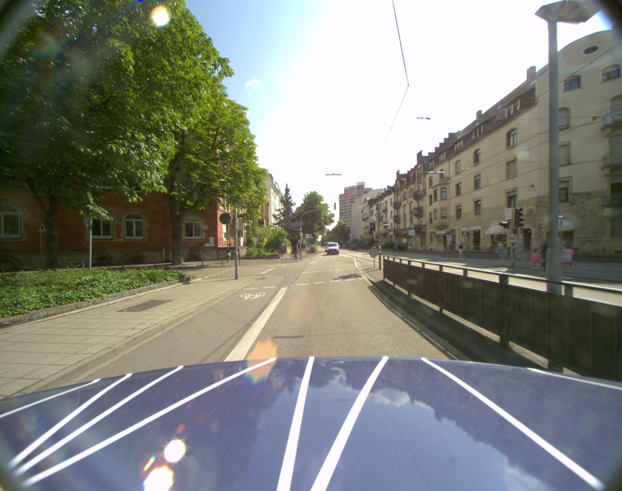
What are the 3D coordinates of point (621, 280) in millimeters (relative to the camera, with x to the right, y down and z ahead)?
(11544, 1219, 8157)

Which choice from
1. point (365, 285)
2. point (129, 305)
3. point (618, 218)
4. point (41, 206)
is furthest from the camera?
point (618, 218)

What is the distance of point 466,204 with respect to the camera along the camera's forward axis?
3168cm

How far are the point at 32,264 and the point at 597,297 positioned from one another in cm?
2817

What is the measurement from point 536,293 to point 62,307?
12.9m

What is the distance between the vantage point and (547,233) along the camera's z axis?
21348 mm

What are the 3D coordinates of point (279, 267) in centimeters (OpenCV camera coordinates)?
(-247, 151, 1666)

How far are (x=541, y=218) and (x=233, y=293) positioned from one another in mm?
29139

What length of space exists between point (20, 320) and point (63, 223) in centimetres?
1717

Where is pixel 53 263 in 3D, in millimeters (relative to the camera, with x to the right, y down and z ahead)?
(-15942, 963, 13445)

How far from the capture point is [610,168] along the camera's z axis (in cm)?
1908

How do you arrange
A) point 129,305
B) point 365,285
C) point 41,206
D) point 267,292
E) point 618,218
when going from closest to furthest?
1. point 129,305
2. point 267,292
3. point 365,285
4. point 41,206
5. point 618,218

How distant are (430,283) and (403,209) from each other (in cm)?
5390

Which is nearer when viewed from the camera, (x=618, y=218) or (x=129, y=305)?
(x=129, y=305)

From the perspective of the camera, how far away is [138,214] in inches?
737

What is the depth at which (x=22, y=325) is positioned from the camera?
4197mm

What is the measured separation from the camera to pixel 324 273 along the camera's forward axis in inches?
499

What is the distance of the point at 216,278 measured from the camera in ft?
38.8

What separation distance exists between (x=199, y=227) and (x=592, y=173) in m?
39.1

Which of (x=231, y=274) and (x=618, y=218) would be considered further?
(x=618, y=218)

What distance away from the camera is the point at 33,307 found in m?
4.63

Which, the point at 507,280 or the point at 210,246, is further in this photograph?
the point at 210,246

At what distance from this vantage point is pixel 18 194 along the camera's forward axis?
14.3 meters
